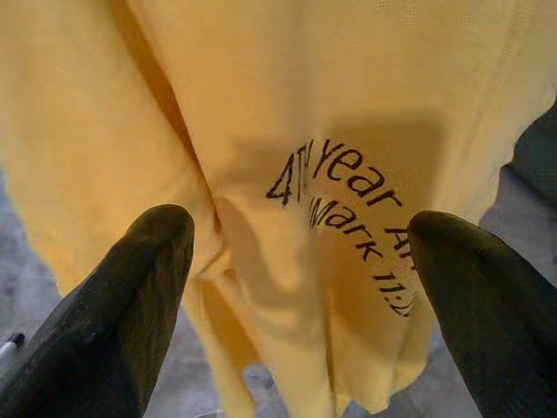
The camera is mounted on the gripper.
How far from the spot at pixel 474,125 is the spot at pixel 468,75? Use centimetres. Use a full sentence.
The distance separating the spot at pixel 468,75 and the spot at pixel 474,125 is roughly 2.2 centimetres.

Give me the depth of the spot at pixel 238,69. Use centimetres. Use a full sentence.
The camera is separated from the spot at pixel 238,69 by 10.1 centimetres.

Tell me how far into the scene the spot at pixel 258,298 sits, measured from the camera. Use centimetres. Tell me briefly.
The depth of the spot at pixel 258,298 is 17.5 centimetres.

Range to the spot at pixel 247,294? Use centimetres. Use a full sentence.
The spot at pixel 247,294 has a depth from the camera of 17.5 centimetres.

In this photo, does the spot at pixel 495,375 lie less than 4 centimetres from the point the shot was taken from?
no

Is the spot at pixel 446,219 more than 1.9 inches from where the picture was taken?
yes

